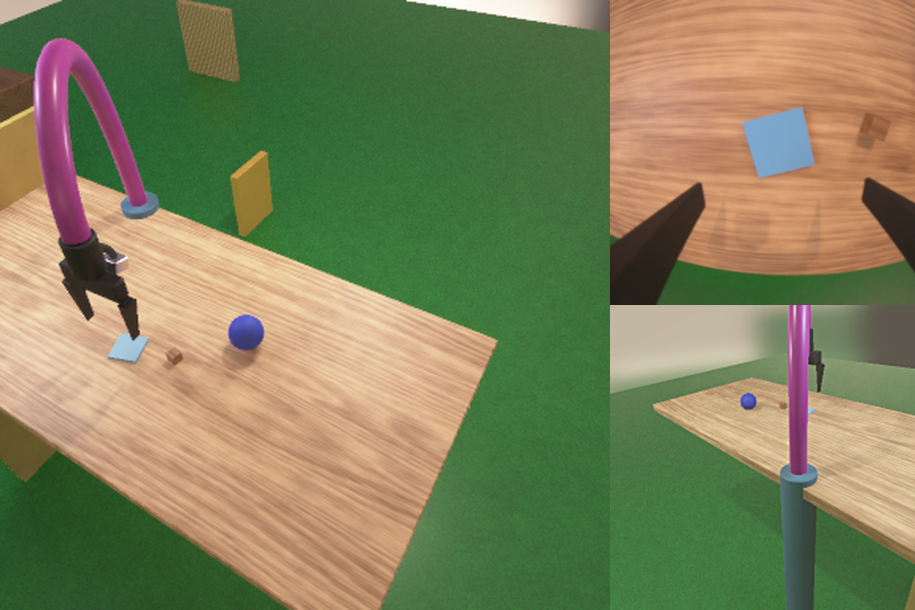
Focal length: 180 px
> Find the real distance, not the image one, between the cube @ column 874, row 126 and the tile @ column 779, row 142. (in centimetres)
9.2 cm
> I'm trying to figure out how much farther back the surface at column 712, row 283 is than the surface at column 798, row 225. Any idea (centimetres)?
134.0 cm
> In this picture, how far from the camera is the tile @ column 779, row 142 (centimetres)?
16.8 cm
> I want to know how far the cube @ column 874, row 126 is from the camera. (in centimetres)
14.2 cm
> Tell me how much more distant the surface at column 696, row 138 is than the surface at column 742, row 42. (in centimetres)
3.0 cm
> Work out which of the surface at column 753, row 75 and the surface at column 767, row 234 is closer to the camera.
The surface at column 753, row 75
> What's the z-distance of the surface at column 908, row 89 from the camera (centimetres)?
14.6 cm
